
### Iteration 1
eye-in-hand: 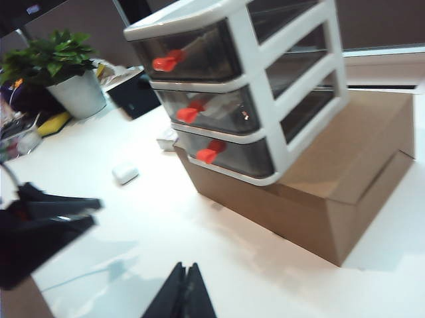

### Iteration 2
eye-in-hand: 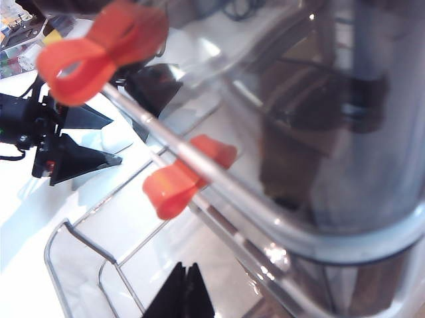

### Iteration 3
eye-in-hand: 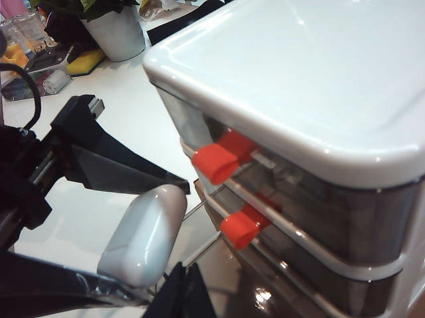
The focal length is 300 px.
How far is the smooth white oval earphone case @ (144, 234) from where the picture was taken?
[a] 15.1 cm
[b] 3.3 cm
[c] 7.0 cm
[a]
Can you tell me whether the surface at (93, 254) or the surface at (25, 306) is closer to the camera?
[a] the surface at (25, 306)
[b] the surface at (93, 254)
[a]
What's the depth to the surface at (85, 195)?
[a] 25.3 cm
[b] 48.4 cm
[b]
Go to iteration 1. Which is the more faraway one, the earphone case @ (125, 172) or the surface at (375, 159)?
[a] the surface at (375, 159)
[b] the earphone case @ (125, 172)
[b]
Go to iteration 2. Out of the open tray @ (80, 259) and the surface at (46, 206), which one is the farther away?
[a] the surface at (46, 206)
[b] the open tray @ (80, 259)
[a]
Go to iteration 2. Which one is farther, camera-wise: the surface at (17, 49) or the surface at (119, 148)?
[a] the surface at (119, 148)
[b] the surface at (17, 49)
[b]
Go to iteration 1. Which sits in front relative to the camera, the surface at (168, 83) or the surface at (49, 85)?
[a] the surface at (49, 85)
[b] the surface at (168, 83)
[b]
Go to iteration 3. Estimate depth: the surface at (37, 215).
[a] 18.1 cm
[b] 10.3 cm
[a]
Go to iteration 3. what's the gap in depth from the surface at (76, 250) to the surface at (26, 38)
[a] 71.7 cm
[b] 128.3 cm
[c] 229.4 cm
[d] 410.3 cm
[a]
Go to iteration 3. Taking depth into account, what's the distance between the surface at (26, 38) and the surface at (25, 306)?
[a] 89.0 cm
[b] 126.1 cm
[b]
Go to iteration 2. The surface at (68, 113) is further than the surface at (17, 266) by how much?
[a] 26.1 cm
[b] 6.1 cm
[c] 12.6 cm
[b]
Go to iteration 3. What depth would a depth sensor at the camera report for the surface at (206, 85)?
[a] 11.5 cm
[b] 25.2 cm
[a]
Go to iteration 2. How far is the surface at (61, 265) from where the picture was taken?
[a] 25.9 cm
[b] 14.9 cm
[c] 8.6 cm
[b]
